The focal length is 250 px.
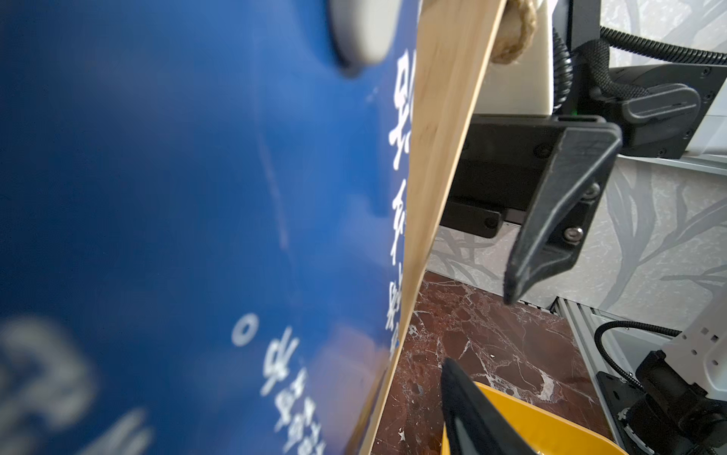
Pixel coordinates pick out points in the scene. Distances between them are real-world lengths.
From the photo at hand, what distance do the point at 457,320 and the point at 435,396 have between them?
0.613 feet

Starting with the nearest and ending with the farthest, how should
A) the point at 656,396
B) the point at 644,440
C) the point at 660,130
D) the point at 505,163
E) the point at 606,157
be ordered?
the point at 606,157 < the point at 505,163 < the point at 660,130 < the point at 656,396 < the point at 644,440

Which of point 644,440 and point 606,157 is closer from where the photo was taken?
point 606,157

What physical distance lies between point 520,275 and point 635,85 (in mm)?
191

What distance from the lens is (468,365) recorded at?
1.568ft

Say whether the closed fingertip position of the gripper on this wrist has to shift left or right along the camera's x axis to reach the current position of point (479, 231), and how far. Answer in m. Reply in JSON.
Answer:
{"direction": "right", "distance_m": 0.076}

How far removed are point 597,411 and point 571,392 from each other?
0.123 ft

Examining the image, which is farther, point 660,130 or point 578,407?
point 578,407

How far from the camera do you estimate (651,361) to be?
1.210 feet

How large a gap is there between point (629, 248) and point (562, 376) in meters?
0.336

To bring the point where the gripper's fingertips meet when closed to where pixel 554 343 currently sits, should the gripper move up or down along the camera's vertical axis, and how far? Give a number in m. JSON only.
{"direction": "down", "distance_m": 0.186}

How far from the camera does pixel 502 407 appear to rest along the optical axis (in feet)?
1.221

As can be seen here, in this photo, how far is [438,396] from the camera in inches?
16.60

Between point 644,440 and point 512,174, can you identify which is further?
point 644,440

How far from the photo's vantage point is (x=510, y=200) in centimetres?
15.3

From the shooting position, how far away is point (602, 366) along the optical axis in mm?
509

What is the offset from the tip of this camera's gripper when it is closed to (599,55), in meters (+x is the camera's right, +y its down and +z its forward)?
(0.160, -0.158, 0.076)

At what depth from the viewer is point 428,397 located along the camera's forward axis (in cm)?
41.8

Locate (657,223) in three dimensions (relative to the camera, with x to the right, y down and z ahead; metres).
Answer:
(0.640, -0.006, 0.549)

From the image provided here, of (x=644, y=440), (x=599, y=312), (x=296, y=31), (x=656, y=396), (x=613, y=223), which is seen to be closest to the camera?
(x=296, y=31)

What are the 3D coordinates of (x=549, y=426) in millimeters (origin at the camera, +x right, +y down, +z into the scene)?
(263, 262, 356)

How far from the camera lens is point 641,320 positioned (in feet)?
2.066

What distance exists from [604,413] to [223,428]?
644 mm

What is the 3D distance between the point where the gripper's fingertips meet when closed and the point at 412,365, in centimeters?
42.3

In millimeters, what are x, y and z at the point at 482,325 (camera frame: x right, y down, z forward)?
(267, 207, 565)

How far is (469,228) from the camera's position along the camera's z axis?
16.9 cm

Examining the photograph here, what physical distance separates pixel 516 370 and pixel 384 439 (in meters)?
0.289
